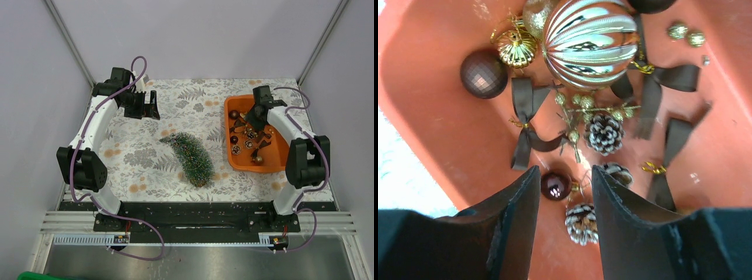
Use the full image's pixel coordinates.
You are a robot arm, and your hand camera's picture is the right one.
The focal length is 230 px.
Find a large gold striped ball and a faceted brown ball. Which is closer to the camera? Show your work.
Large gold striped ball: at (589, 41), depth ≈ 16.2 cm
Faceted brown ball: at (483, 73), depth ≈ 22.1 cm
Comparison: 16.2 < 22.1
Answer: large gold striped ball
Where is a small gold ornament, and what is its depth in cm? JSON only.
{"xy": [517, 48], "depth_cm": 21.9}
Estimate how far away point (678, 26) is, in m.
0.195
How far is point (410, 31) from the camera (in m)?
0.168
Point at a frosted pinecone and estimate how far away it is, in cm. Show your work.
Position in the image: (581, 223)
Edge pixels: (577, 204), (584, 244)
Span in pixels = √((584 − 577)² + (244 − 204)²) = 41 px
Actual span ≈ 4.5 cm
Depth = focal length × actual span ÷ span in pixels = 230 × 4.5 ÷ 41 = 25.2 cm
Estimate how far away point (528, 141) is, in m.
0.260
